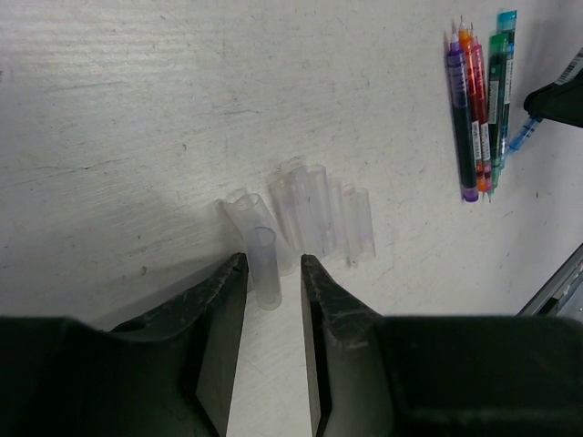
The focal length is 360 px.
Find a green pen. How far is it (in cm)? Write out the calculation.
Pixel: (498, 41)
Edges: (492, 193), (499, 34)
Size in pixels = √((499 - 492)² + (193 - 34)²) = 159 px
Real size ≈ 11.3 cm
Distance from the camera = focal length · real size / size in pixels = 360 · 11.3 / 159 = 25.6 cm
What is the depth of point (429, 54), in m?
0.200
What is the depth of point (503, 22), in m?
0.235
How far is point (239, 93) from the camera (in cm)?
13.3
